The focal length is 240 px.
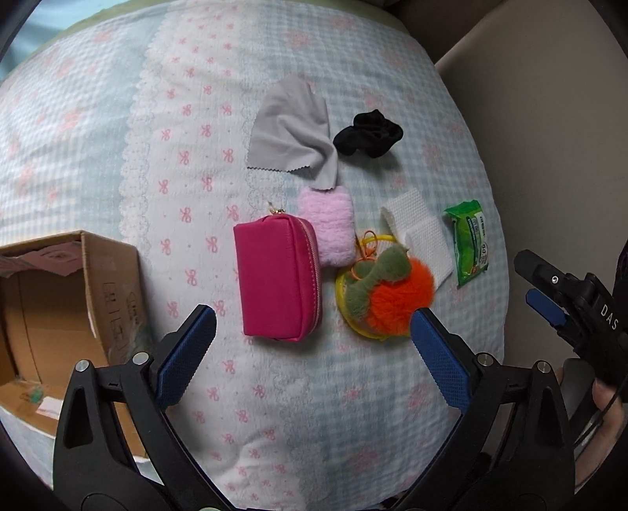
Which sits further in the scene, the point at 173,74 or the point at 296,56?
the point at 296,56

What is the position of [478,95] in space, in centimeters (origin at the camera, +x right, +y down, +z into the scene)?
(42.0, -37.5, 43.2)

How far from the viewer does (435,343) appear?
83 mm

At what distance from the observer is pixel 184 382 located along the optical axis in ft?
0.24

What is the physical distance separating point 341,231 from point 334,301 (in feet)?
0.25

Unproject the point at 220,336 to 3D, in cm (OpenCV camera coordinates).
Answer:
(-9.0, 9.1, 20.5)

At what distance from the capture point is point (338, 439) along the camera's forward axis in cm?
21.6

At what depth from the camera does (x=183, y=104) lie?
0.709ft

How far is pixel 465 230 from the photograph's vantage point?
0.898 ft

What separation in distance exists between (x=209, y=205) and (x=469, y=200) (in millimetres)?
365

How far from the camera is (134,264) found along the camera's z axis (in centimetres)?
17.8

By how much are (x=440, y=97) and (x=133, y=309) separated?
541 millimetres

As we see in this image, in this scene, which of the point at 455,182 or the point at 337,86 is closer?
the point at 337,86

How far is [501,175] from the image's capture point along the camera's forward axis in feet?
1.43

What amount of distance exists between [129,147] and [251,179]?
0.501 ft

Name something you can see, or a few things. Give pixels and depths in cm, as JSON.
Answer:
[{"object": "clustered pouch", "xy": [277, 277], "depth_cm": 18.1}, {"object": "bed", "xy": [353, 393], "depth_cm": 23.2}]

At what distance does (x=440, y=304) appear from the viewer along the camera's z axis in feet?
0.92

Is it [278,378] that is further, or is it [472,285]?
[472,285]
